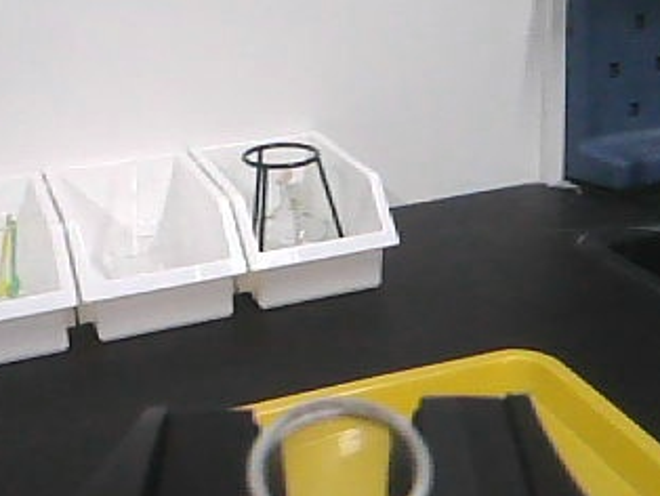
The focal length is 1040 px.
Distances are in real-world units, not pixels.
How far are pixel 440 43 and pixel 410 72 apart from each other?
0.050 meters

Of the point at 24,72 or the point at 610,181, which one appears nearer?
the point at 24,72

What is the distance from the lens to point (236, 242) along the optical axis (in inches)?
39.02

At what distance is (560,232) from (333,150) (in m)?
0.279

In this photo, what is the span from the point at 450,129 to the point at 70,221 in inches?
20.39

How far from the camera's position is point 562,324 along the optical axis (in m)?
0.971

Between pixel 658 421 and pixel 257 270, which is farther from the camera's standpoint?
pixel 257 270

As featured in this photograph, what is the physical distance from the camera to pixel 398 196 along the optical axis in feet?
4.223

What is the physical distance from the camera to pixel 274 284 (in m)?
1.021

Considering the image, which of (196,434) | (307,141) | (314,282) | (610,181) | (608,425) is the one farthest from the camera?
(610,181)

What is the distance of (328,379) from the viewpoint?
2.938 feet

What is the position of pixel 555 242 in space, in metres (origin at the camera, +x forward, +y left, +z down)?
(1.160, -0.253, -0.006)

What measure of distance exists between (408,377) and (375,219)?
0.256 m

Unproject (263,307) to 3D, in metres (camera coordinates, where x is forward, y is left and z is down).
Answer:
(1.031, 0.066, 0.060)

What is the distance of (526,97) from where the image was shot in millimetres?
1307

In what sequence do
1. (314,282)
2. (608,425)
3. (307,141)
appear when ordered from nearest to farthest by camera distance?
(608,425) → (314,282) → (307,141)

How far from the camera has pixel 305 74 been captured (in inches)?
46.78

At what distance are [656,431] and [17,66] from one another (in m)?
0.713

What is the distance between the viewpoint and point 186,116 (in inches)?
45.40

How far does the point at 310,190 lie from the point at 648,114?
0.513m

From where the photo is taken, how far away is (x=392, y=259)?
3.724ft

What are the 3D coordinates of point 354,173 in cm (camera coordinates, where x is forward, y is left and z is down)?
(108.7, -2.6, -7.9)

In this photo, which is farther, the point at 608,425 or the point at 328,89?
the point at 328,89
